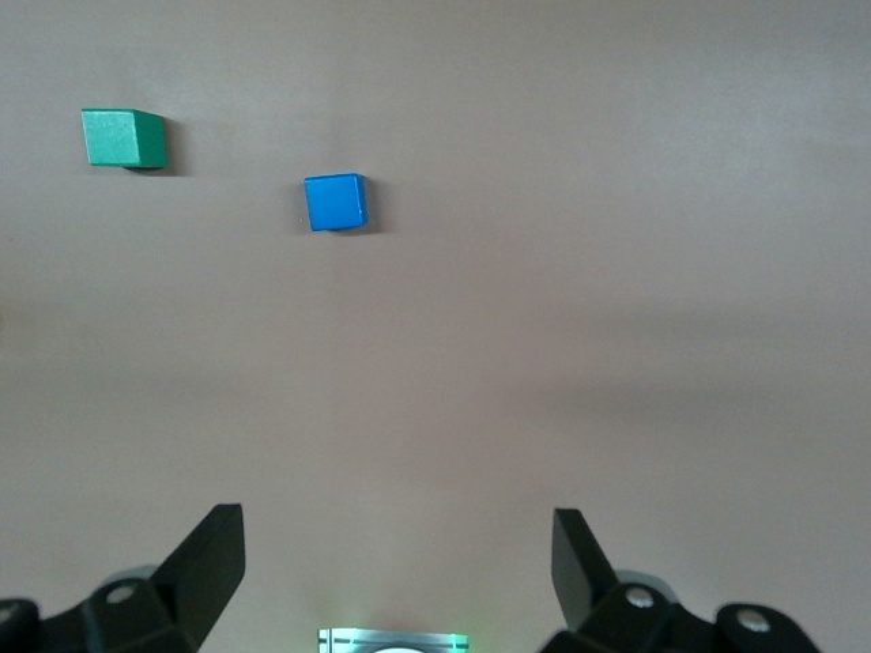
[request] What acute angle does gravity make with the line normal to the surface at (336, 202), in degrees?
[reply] 1
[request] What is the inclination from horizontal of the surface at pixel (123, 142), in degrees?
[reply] 2
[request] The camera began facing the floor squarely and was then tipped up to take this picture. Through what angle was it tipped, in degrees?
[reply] 15
